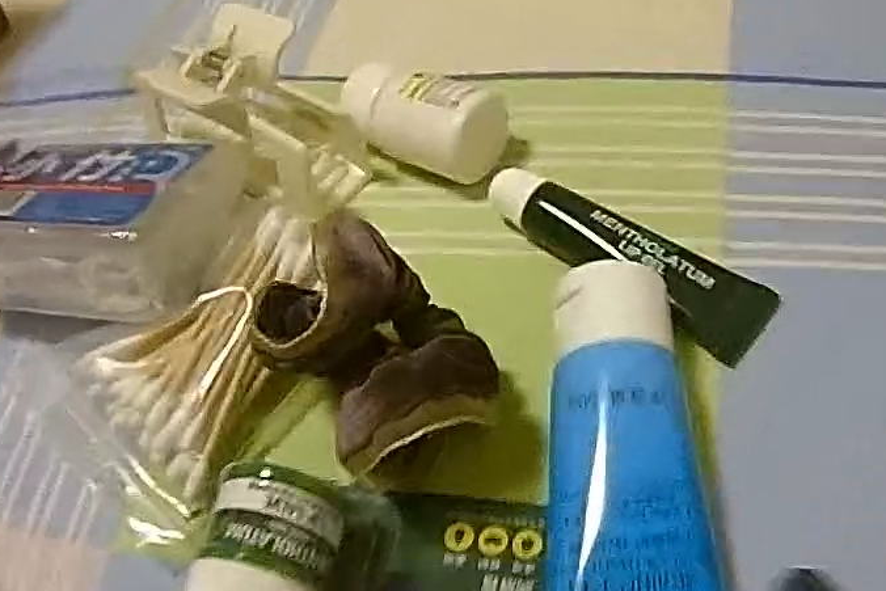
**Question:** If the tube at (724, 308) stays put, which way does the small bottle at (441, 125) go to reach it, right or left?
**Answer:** right

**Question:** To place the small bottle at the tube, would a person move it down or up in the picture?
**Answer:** down

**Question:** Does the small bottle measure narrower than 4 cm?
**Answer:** yes

